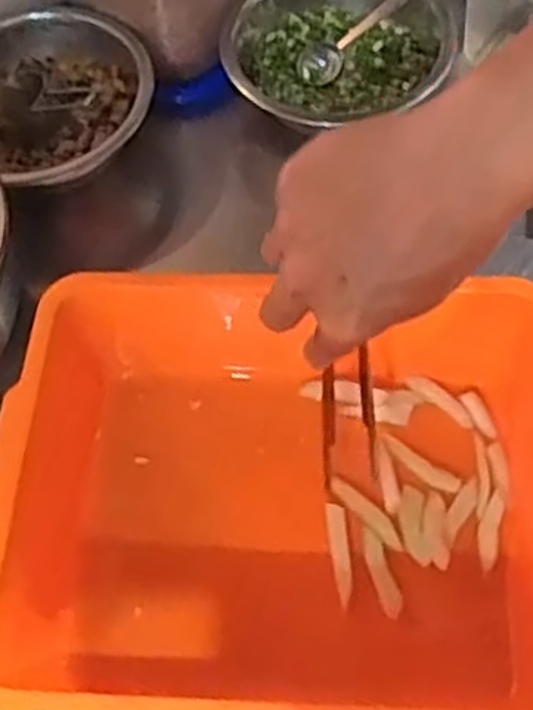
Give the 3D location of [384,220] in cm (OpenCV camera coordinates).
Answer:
(4.4, -5.1, 34.0)

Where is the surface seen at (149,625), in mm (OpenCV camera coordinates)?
(-66, 153, 538)

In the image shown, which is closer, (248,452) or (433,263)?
(433,263)

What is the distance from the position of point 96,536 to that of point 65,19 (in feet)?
1.269

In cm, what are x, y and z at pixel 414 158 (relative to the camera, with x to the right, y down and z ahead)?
(5.4, -7.2, 33.0)

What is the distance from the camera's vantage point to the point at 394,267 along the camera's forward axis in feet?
1.138

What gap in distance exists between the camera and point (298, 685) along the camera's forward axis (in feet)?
1.678

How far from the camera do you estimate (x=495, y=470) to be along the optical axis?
0.556 metres

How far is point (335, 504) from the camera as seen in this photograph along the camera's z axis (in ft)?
1.781

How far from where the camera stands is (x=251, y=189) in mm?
713

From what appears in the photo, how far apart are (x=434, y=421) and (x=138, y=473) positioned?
0.188 metres

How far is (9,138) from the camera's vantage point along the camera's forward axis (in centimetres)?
67.9

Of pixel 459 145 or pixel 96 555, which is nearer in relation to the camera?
pixel 459 145

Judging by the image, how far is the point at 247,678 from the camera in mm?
521

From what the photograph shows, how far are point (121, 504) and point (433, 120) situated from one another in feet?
1.102

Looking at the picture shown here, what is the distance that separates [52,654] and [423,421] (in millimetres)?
254

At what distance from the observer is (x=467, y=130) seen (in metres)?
0.323

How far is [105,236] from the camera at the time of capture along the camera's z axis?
0.740 m

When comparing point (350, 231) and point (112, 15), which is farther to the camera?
point (112, 15)

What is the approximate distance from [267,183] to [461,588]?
1.101ft

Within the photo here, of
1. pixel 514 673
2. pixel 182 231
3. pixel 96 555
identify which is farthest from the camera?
pixel 182 231

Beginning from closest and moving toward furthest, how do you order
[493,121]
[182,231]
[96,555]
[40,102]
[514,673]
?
[493,121]
[514,673]
[96,555]
[40,102]
[182,231]

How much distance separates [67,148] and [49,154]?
2.0cm
